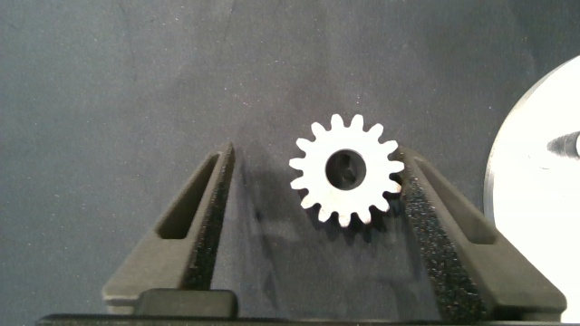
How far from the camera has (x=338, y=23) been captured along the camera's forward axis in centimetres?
13.8

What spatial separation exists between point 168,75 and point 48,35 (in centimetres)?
6.8

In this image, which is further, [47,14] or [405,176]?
[47,14]

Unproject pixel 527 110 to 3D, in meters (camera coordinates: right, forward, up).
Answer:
(0.100, 0.122, 0.022)

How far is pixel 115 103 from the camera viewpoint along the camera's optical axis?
0.145 m

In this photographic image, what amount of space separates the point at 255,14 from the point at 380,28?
0.196ft

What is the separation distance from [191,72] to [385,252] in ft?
0.408

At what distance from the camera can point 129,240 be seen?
14.2 cm

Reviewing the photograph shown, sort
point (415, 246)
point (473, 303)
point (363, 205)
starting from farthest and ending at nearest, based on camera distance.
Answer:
1. point (415, 246)
2. point (363, 205)
3. point (473, 303)

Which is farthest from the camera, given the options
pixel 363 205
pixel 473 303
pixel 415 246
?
pixel 415 246

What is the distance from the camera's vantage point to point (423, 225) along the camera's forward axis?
0.312ft

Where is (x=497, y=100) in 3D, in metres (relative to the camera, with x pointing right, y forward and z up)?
(0.094, 0.131, 0.028)

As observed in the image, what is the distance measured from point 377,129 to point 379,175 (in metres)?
0.018

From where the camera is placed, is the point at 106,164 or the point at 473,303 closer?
the point at 473,303

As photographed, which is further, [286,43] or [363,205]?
[286,43]

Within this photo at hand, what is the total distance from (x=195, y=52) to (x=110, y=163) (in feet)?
0.226

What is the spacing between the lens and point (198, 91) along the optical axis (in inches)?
5.59

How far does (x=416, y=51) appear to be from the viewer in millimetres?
135

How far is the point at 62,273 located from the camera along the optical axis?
0.472 ft

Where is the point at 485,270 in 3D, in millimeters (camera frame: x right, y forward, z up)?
(46, 69, -26)

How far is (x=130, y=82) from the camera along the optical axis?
0.145 metres

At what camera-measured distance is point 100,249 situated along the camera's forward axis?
14.3 centimetres

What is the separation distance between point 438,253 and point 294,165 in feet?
0.183
